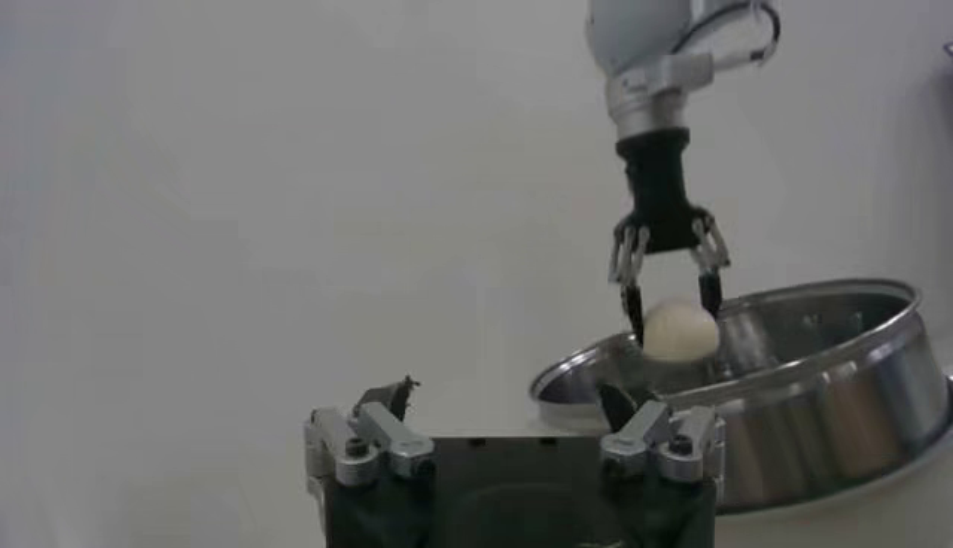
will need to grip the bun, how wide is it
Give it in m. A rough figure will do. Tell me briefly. The real-world width of the bun is close to 0.06m.
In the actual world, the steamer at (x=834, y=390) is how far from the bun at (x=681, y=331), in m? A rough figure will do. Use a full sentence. The segment joining the steamer and the bun has a length of 0.16m.
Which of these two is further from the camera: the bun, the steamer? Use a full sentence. Out of the bun and the steamer, the one further from the camera is the bun.
